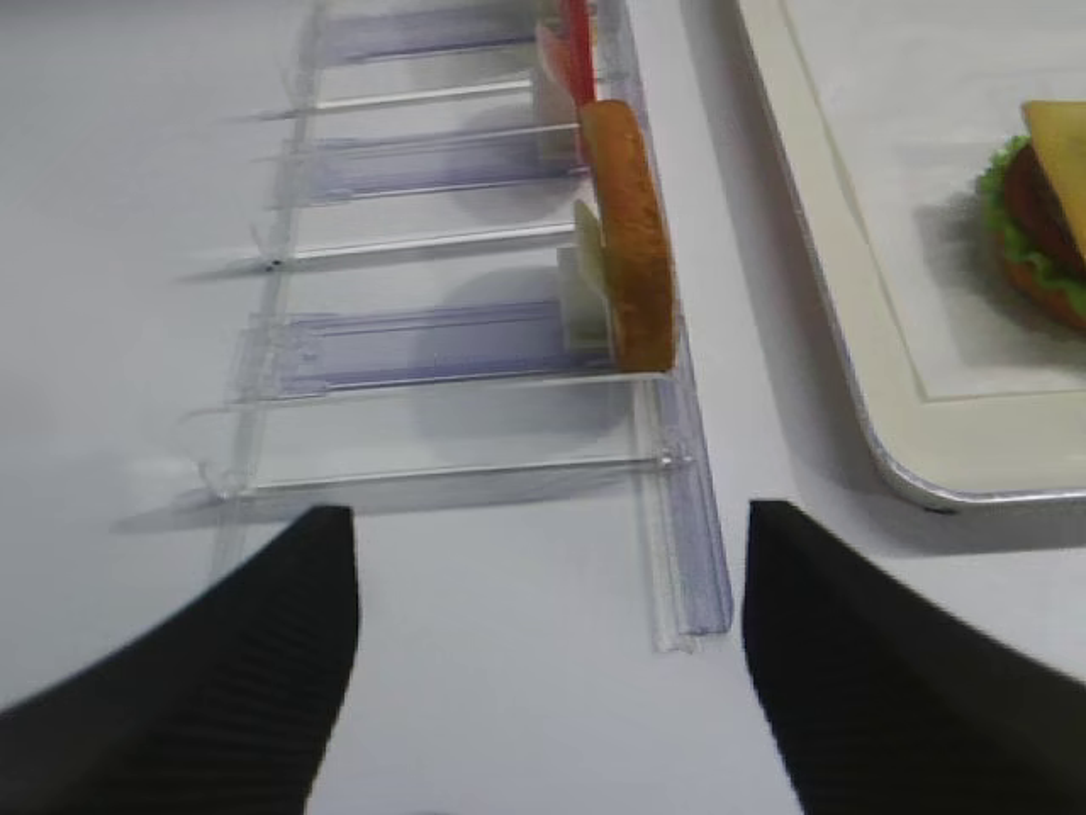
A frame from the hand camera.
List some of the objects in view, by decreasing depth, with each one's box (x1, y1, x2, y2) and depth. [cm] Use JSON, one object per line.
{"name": "red plastic slice", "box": [560, 0, 596, 107], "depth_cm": 35.8}
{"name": "orange bread slice", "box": [998, 239, 1086, 331], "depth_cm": 32.3}
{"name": "hamburger", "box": [979, 102, 1086, 331], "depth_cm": 32.2}
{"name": "beige tray", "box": [738, 0, 1086, 508], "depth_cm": 29.3}
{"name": "orange bread slice", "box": [580, 100, 675, 372], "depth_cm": 25.5}

